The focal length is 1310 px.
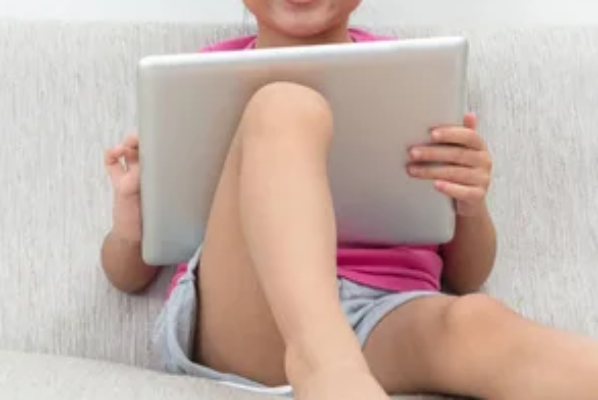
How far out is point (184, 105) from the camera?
4.03 feet

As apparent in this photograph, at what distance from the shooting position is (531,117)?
161cm

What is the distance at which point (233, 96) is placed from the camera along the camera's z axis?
123cm

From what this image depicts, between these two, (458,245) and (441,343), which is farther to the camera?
(458,245)

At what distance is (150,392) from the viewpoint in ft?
3.92

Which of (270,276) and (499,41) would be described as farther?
(499,41)

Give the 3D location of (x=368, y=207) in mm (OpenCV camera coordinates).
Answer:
(71, 7, 1344)

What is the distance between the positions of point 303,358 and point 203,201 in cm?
27

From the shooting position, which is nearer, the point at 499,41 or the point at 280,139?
the point at 280,139

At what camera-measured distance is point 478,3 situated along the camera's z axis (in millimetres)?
1835

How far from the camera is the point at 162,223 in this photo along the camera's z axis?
4.42 feet

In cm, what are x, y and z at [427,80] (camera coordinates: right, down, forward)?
(12, -11, 123)

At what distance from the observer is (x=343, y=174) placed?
130 cm

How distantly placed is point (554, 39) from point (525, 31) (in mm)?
37

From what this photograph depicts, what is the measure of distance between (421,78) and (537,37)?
0.46m

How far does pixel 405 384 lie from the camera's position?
1.32 metres

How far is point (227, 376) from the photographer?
4.47 feet

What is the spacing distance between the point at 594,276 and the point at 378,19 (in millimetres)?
500

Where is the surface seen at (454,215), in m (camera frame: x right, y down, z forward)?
(0.16, 0.02, 1.39)

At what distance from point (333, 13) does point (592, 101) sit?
1.14 feet

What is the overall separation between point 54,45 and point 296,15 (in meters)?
0.31
